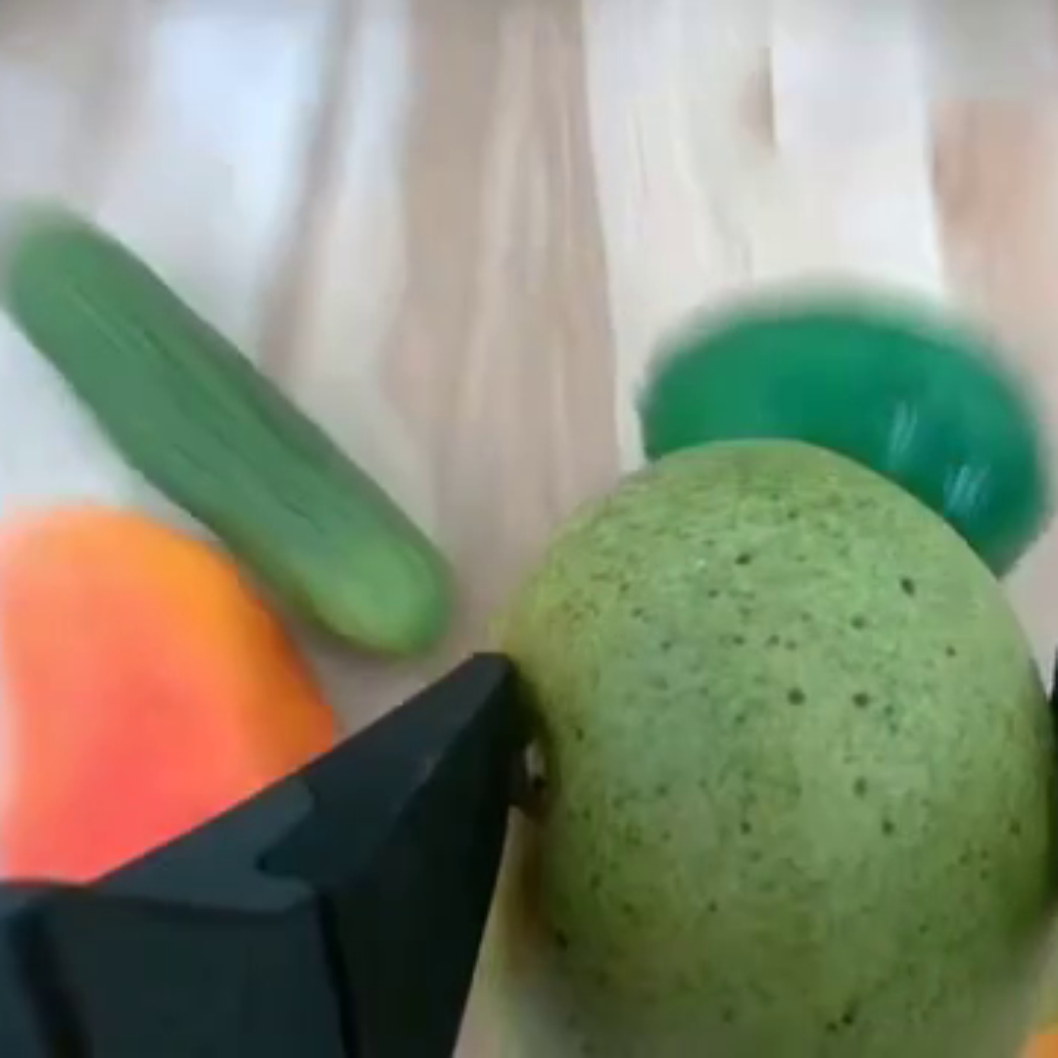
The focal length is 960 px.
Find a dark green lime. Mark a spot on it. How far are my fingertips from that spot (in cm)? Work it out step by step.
Where the fingertips would meet: pixel (759, 695), depth ≈ 10.9 cm
Dark green lime: pixel (853, 415), depth ≈ 18.5 cm
Ahead = object depth − fingertip depth = 18.5 − 10.9 = 7.6 cm
Right of the fingertips ≈ 2.6 cm
Down from the fingertips ≈ -4.1 cm
Total distance = √(ahead² + right² + down²) = √(7.6² + 2.6² + (-4.1)²) = 9.0 cm
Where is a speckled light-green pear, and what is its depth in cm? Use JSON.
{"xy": [780, 777], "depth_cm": 8.3}
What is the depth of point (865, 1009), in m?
0.082
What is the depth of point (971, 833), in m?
0.085
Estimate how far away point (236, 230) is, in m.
0.286
